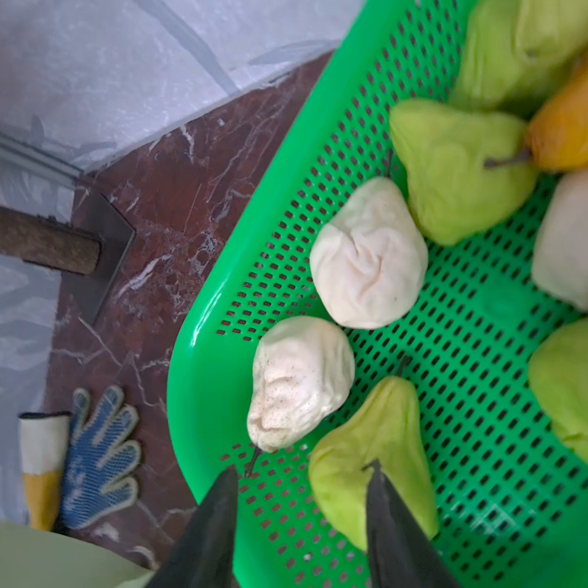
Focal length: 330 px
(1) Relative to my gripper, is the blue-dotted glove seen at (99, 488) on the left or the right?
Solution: From what I can see, left.
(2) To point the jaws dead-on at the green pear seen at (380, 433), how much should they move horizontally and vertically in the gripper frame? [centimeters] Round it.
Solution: The in-plane displacement from the gripper axis to the green pear seen at (380, 433) amounts to 4 centimeters right and 5 centimeters down.
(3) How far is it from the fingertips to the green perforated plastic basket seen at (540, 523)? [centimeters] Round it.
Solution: The gap is 17 centimeters.
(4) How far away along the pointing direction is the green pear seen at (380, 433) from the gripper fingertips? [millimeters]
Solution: The green pear seen at (380, 433) is 67 millimeters ahead.
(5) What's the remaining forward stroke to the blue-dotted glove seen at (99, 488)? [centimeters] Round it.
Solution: Roughly 19 centimeters.
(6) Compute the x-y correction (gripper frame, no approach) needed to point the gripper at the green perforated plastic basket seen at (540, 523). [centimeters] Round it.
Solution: Aligning the claw with the green perforated plastic basket seen at (540, 523) in the end effector's frame takes 13 centimeters right and 10 centimeters down.
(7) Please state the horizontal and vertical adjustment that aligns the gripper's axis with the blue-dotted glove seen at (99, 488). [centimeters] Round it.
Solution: The sideways and vertical offset from the gripper's axis to the blue-dotted glove seen at (99, 488) is 24 centimeters left and 28 centimeters down.
